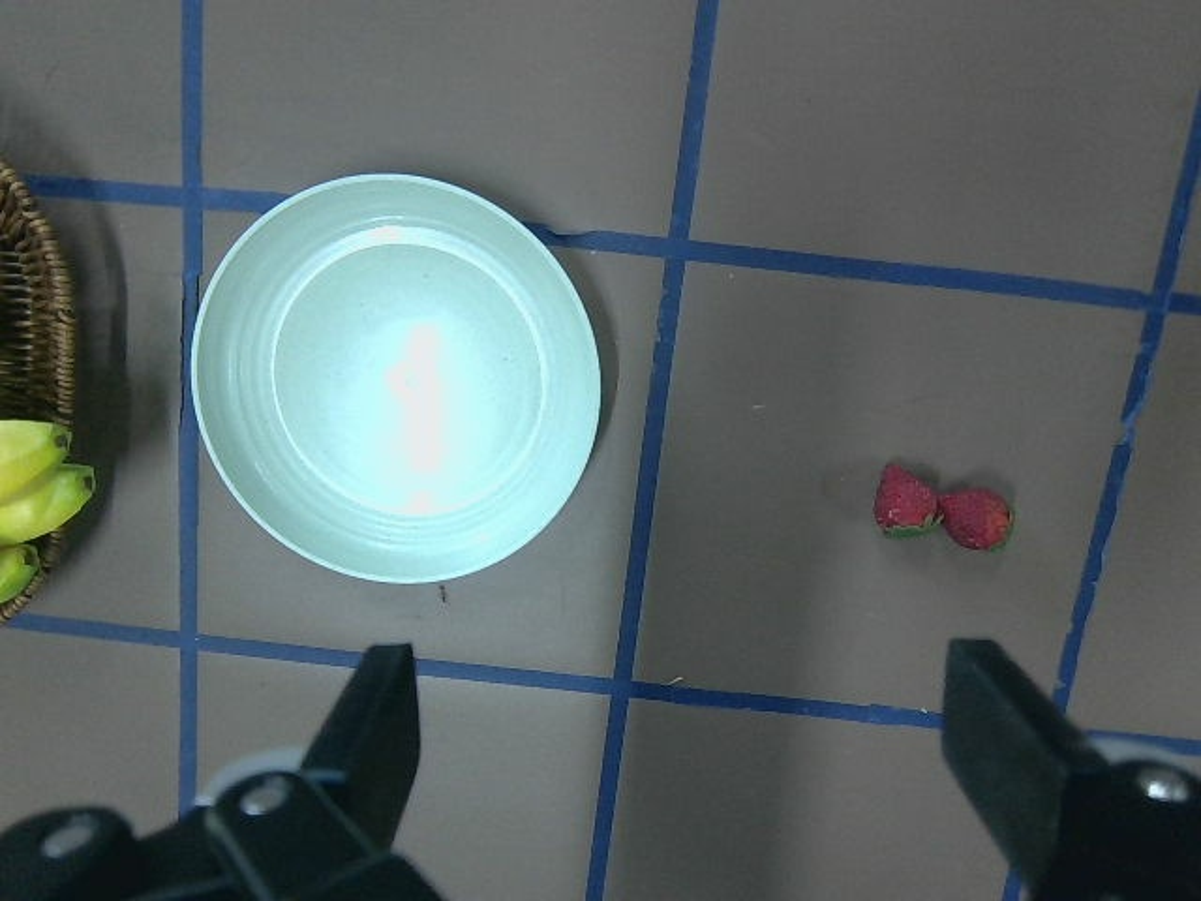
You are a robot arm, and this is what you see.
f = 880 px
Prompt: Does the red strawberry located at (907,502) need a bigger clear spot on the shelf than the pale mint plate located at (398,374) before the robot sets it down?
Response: No

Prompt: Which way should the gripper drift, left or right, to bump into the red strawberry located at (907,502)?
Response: Right

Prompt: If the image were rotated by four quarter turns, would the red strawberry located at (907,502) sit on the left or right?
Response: Right

